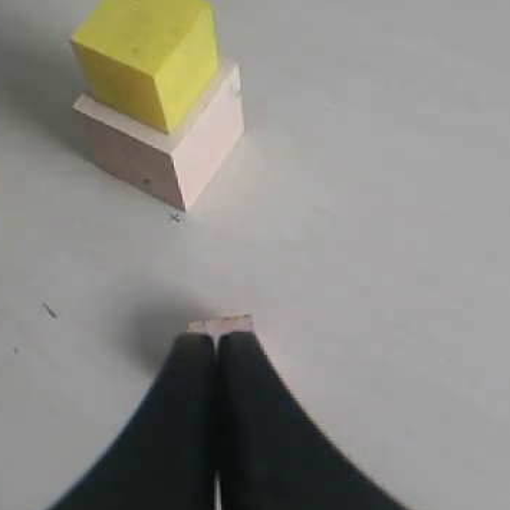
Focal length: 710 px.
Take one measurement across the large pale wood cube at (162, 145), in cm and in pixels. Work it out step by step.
Actual size ≈ 11.1 cm
Opposite edges: (95, 162), (243, 126)
Apparent size = √((243 - 95)² + (162 - 126)²) = 152 px
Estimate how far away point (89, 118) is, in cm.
45.9
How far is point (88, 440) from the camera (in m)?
0.435
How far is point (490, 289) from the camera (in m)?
0.457
